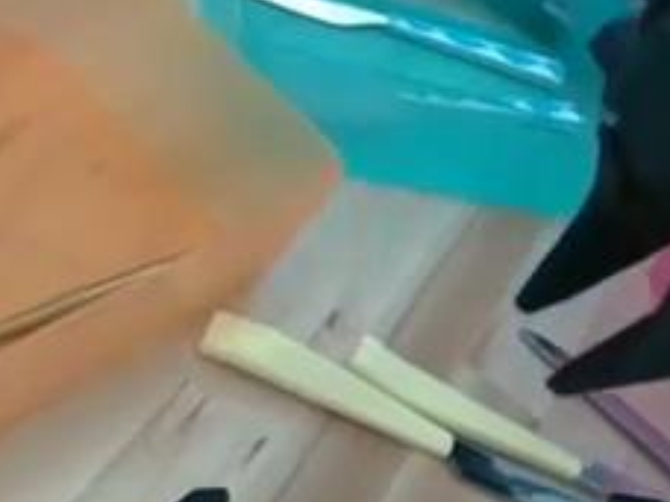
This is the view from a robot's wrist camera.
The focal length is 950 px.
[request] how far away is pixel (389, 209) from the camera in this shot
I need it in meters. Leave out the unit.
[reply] 0.471
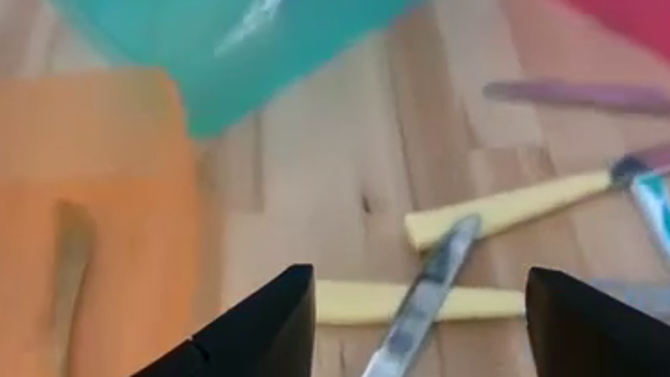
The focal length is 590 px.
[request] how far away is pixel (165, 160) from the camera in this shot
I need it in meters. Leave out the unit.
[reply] 0.305
